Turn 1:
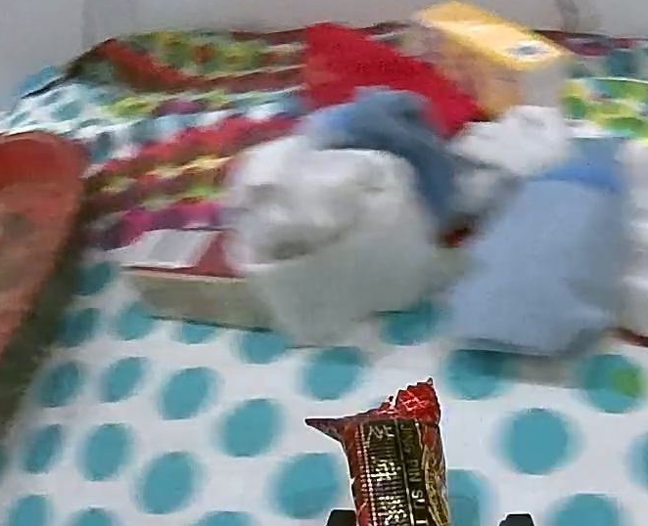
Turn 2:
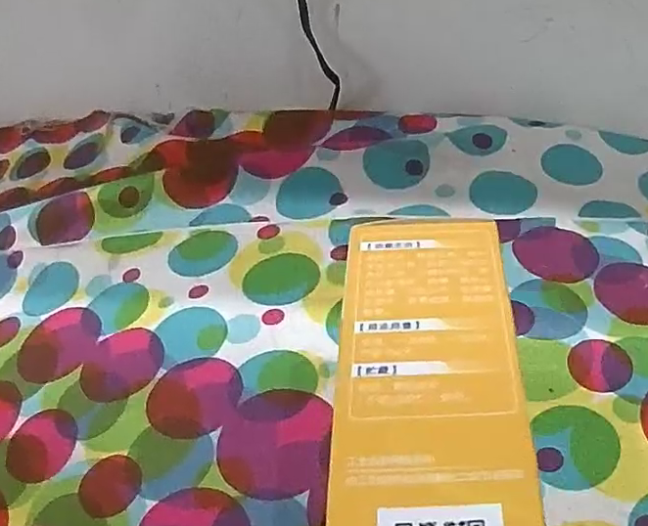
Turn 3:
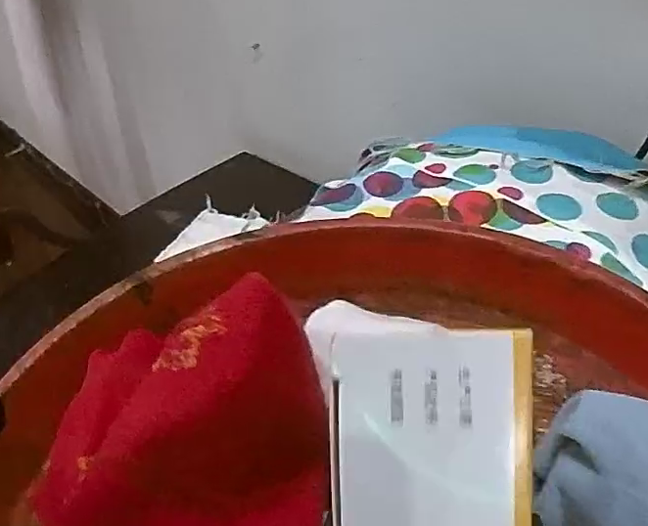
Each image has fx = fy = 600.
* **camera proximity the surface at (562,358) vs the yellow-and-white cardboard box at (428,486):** yellow-and-white cardboard box at (428,486)
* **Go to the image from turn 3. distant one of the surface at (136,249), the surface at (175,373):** surface at (136,249)
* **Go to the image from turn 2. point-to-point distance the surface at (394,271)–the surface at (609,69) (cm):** 17.3
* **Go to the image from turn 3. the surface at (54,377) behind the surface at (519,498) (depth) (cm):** 16.0
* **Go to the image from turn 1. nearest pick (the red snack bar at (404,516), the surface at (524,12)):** red snack bar at (404,516)
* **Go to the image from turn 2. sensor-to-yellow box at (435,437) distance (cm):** 8.4
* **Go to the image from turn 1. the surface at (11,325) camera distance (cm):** 22.6
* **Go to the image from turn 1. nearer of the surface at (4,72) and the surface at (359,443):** surface at (359,443)
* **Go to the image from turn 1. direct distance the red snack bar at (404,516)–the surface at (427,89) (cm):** 23.5
